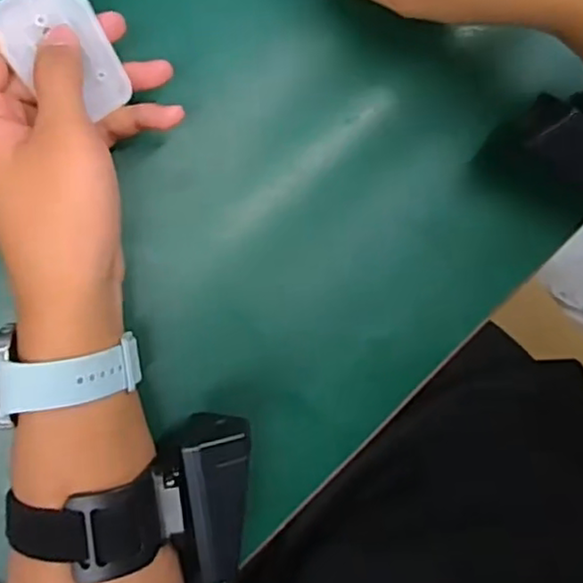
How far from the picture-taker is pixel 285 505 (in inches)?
14.64

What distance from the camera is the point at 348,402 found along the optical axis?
0.387 m

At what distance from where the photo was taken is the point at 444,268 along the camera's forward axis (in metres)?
0.393

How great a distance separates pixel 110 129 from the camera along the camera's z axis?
310mm

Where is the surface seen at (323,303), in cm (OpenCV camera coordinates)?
(1.7, 0.6, 38.6)

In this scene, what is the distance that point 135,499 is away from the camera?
0.943 feet

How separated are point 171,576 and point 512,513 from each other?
0.199 m

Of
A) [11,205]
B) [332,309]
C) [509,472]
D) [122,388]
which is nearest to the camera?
[11,205]

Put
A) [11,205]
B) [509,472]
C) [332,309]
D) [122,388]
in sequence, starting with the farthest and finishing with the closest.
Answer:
[509,472] > [332,309] > [122,388] > [11,205]

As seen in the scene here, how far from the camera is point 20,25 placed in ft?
0.896

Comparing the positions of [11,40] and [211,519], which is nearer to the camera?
[11,40]

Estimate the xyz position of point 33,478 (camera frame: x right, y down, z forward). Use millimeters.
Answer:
(-112, 79, 283)

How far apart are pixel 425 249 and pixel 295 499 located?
0.521ft

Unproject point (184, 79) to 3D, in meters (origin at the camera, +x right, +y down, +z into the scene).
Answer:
(-0.061, -0.121, 0.354)

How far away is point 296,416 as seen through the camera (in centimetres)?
37.9

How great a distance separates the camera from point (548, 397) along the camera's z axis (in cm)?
51.2

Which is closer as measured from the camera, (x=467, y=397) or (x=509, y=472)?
(x=509, y=472)

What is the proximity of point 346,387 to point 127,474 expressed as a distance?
141 mm

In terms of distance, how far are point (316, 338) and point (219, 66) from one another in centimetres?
16.6

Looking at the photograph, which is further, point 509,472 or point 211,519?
point 509,472

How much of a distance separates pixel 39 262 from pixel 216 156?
0.129m

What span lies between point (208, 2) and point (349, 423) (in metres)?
0.255

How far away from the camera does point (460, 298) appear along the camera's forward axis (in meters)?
0.396
